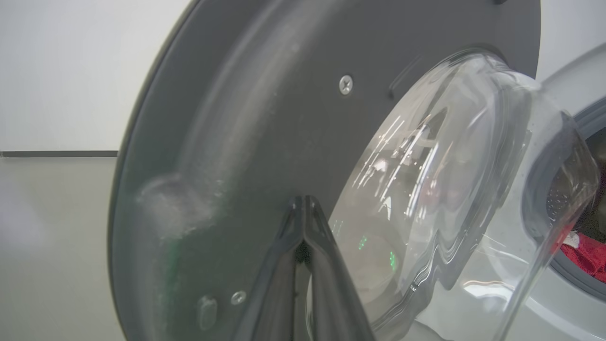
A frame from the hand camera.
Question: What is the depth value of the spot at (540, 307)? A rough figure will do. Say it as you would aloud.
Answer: Thirty-six centimetres

